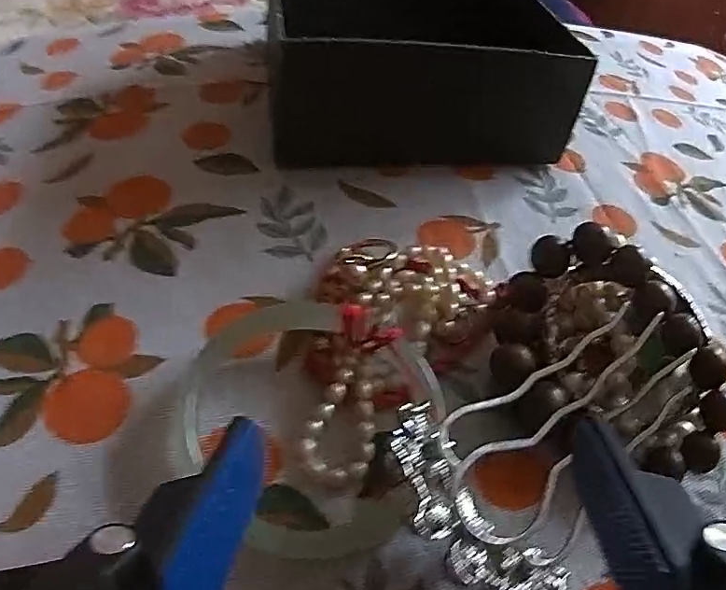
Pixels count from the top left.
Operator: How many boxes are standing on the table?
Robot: Just one.
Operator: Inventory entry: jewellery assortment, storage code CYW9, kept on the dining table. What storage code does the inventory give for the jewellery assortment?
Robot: The storage code given is CYW9.
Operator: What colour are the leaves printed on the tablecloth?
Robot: The printed leaves are mostly a dark grey-green, with some brownish ones.
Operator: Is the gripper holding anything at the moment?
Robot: No, its jaws are open and don't appear to be gripping anything.
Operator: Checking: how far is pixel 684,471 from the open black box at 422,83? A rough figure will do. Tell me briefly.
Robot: 6 inches
